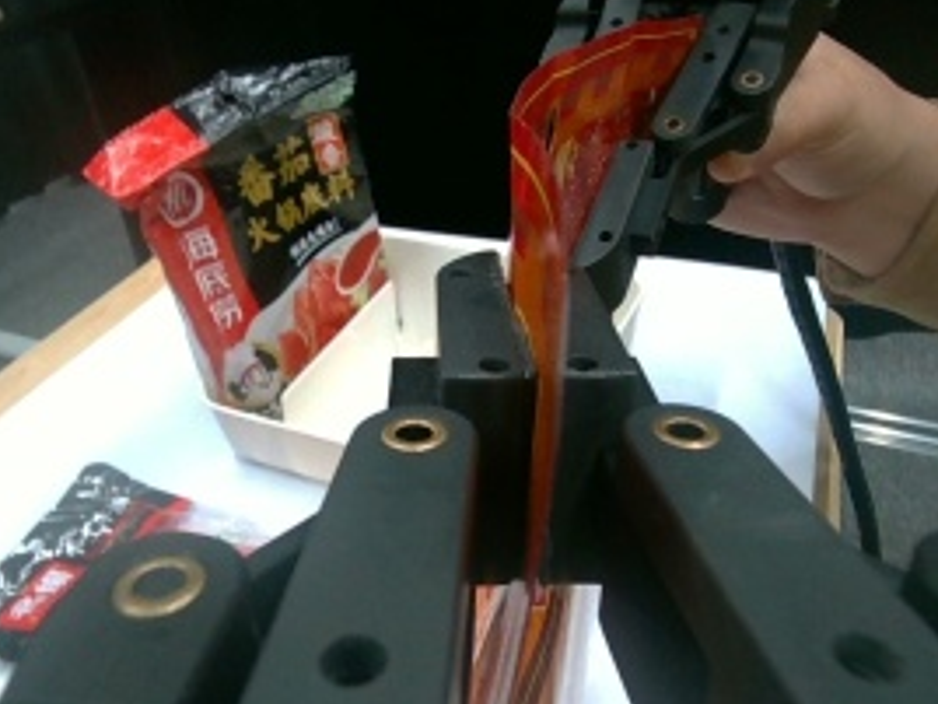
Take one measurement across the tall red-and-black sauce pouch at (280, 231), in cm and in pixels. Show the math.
Real size ≈ 15.2 cm
Opposite edges: (200, 89), (336, 330)
Size in the image = √((336 − 200)² + (330 − 89)²) = 277 px
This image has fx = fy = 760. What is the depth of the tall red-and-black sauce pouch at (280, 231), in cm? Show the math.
Distance = focal length × real size ÷ size in the image = 760 × 15.2 ÷ 277 = 41.7 cm
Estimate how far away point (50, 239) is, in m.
2.227
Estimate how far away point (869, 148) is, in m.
0.242
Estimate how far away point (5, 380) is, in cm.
58.2
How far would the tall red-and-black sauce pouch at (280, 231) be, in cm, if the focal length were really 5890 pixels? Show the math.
Distance = focal length × real size ÷ size in the image = 5890 × 15.2 ÷ 277 = 323.2 cm
